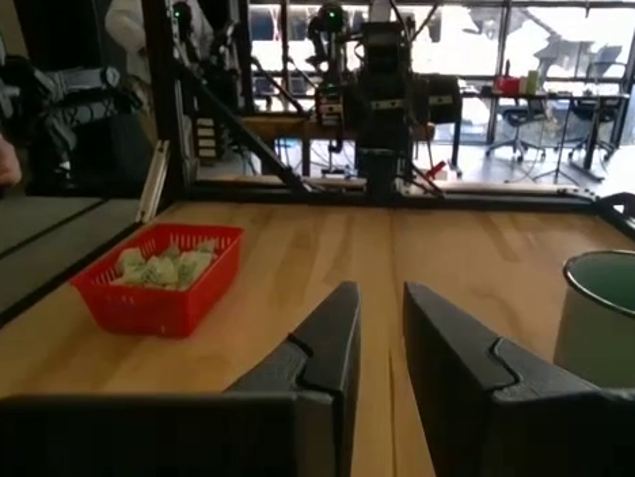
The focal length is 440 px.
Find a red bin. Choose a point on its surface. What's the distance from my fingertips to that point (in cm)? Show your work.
Where the fingertips would meet: pixel (391, 306), depth ≈ 10.9 cm
Red bin: pixel (129, 309), depth ≈ 38.1 cm
Ahead = object depth − fingertip depth = 38.1 − 10.9 = 27.2 cm
Right of the fingertips ≈ -19.9 cm
Down from the fingertips ≈ 4.9 cm
Total distance = √(ahead² + right² + down²) = √(27.2² + (-19.9)² + 4.9²) = 34.1 cm
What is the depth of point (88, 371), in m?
0.356
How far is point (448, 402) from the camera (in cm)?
7.7
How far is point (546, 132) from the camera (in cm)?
406.6
